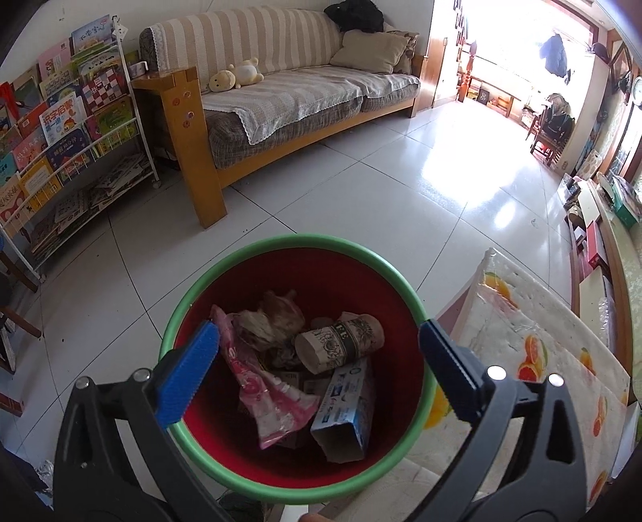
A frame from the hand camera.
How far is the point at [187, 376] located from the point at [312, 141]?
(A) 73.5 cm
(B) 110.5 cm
(B)

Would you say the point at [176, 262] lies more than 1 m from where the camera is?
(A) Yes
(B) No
(B)

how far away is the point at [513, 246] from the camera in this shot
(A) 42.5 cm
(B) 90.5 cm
(B)

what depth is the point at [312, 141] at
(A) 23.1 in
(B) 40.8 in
(B)

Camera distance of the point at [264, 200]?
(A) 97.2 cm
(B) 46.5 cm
(A)

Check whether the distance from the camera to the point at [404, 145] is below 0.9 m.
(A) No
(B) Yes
(A)

